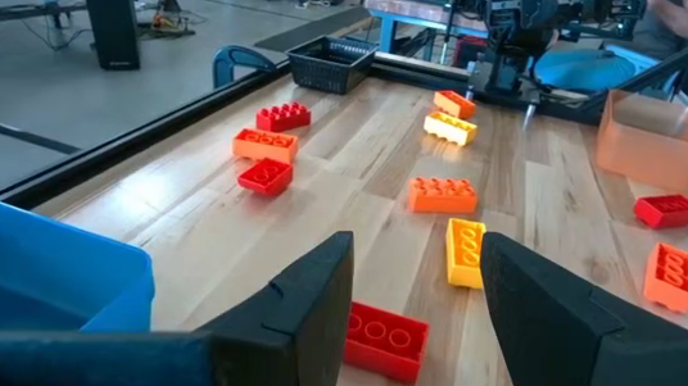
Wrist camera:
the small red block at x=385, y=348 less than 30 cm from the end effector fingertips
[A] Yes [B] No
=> [A] Yes
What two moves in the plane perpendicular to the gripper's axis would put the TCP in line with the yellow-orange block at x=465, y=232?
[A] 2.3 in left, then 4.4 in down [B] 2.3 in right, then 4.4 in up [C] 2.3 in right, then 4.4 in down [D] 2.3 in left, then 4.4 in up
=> [C] 2.3 in right, then 4.4 in down
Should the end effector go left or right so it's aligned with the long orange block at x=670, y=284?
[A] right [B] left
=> [A] right
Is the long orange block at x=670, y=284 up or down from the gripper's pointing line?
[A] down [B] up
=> [A] down
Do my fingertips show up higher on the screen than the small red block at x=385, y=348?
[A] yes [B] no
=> [A] yes
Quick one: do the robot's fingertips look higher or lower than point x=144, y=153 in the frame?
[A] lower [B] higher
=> [A] lower
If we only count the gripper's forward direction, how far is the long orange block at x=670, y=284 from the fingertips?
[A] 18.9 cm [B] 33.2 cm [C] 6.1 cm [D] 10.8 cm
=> [A] 18.9 cm
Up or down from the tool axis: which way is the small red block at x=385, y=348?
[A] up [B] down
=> [B] down
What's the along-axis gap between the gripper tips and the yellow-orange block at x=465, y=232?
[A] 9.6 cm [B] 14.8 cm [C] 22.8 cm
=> [C] 22.8 cm
